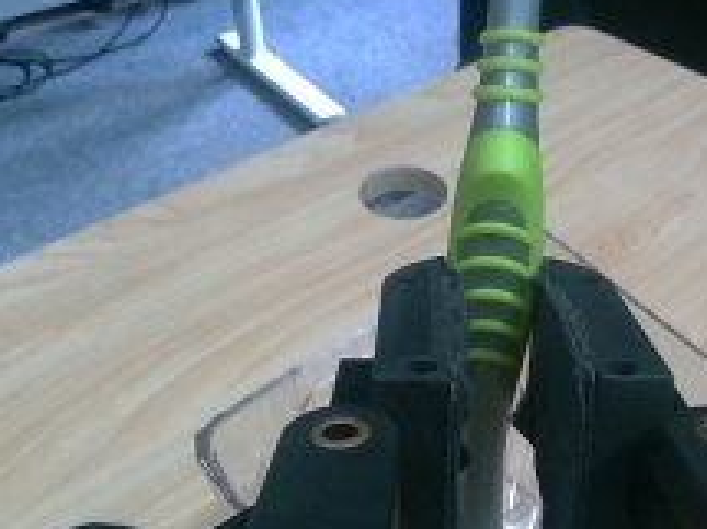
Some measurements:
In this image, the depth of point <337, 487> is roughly 6 cm.
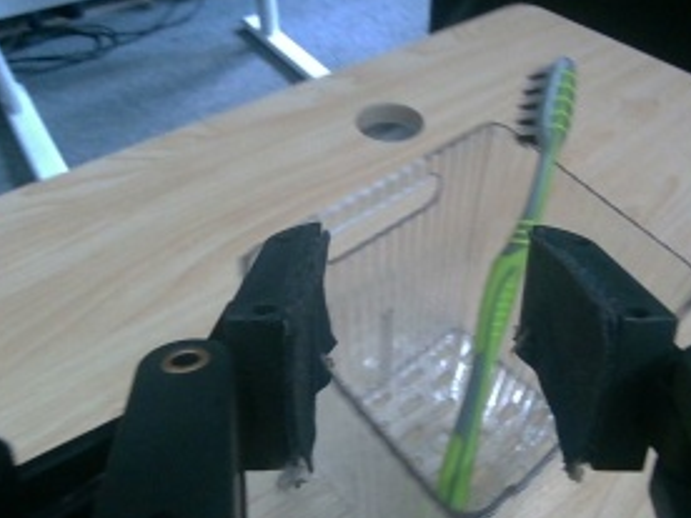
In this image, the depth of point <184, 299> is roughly 29 cm.
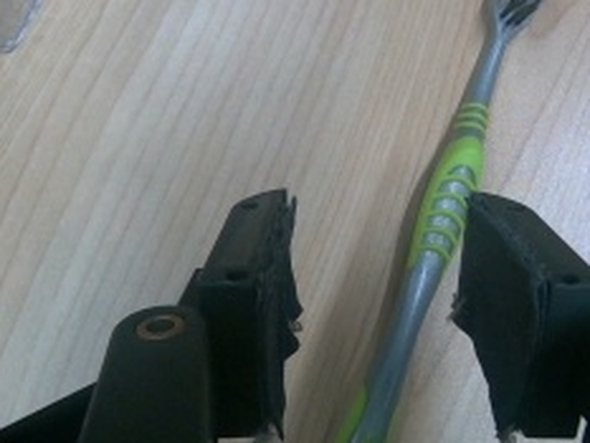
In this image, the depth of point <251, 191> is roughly 16 cm.
